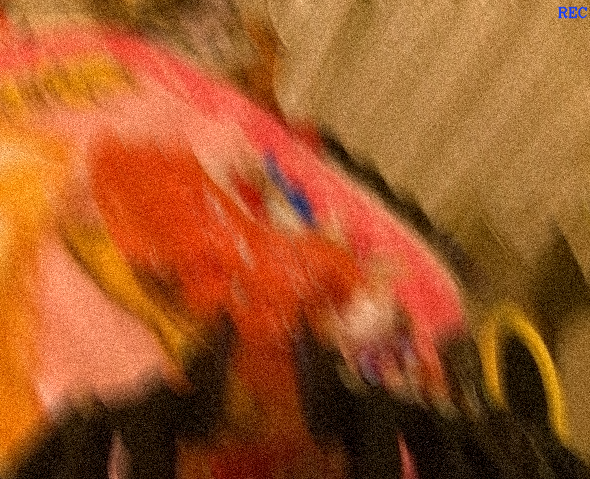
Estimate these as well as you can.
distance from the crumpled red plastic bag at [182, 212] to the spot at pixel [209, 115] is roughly 266 mm
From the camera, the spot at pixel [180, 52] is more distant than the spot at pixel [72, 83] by 746 mm.
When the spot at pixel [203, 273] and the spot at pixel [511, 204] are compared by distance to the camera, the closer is the spot at pixel [203, 273].
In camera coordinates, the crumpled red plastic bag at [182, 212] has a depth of 111 mm.
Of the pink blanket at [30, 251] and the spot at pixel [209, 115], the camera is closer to the pink blanket at [30, 251].
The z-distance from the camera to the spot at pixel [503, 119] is 990 mm.
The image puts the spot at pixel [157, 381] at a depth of 68 mm.
